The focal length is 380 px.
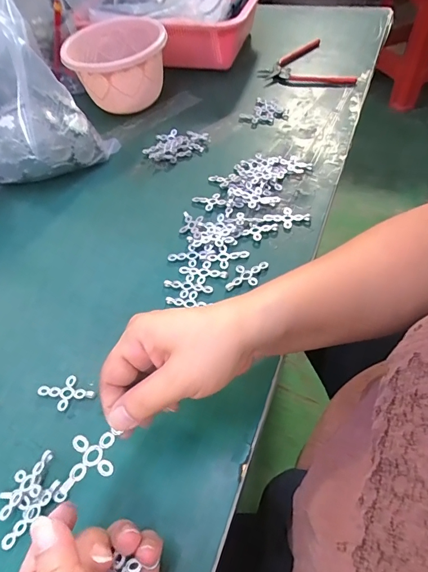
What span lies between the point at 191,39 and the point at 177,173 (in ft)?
0.772

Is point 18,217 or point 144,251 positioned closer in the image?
point 144,251

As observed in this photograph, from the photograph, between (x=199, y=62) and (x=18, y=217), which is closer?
(x=18, y=217)

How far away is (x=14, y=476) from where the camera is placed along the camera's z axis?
0.282 meters

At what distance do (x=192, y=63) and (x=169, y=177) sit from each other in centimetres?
24.7

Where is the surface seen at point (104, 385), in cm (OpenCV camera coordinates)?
(-6.9, 6.3, 23.8)

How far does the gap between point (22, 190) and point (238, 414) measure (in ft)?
1.308

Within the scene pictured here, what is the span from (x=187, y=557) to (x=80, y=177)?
17.20 inches

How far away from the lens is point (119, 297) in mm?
374

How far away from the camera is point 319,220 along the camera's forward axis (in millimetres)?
408

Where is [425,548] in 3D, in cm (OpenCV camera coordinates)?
(8.8, 10.9, 15.7)

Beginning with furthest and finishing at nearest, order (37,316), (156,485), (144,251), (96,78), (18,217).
(96,78) > (18,217) > (144,251) > (37,316) > (156,485)

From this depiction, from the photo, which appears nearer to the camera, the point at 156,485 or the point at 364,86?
the point at 156,485

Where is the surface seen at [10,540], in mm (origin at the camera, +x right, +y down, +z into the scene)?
(-140, 174, 260)

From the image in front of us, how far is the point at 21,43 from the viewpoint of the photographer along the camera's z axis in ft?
1.242

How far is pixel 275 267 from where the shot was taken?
378 mm

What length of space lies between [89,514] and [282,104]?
20.75 inches

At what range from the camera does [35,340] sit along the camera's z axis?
1.155 feet

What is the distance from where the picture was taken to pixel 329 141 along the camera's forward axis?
0.483 metres

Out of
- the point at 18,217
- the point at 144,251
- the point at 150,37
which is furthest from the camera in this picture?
the point at 150,37

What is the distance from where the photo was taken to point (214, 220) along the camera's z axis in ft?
1.369

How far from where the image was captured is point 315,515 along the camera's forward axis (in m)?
0.226

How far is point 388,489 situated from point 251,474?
0.752 meters
